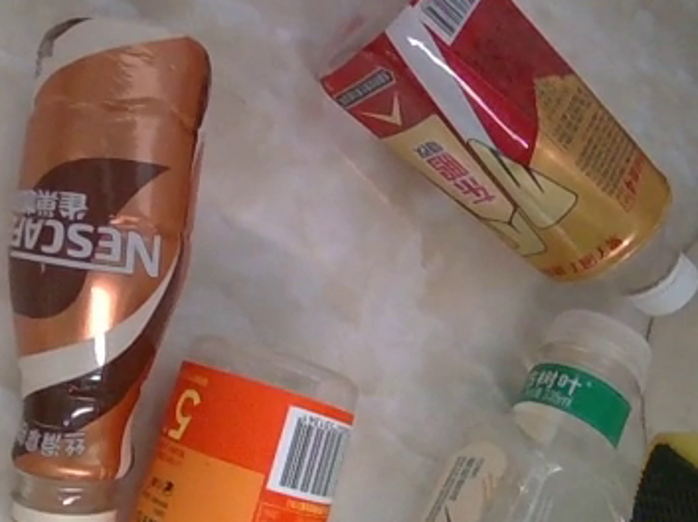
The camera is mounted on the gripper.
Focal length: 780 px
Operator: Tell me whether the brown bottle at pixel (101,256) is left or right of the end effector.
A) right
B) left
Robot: B
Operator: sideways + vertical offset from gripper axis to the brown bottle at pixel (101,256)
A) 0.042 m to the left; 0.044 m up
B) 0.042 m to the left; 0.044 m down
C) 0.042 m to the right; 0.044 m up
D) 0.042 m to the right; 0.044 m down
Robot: B
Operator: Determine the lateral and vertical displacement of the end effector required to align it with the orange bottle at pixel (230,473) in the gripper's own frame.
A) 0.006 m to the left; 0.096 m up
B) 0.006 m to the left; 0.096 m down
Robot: B
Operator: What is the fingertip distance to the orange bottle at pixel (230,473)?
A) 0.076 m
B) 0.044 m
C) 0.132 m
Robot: C
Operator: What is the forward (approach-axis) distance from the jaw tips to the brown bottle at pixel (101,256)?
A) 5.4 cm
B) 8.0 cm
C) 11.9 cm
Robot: C
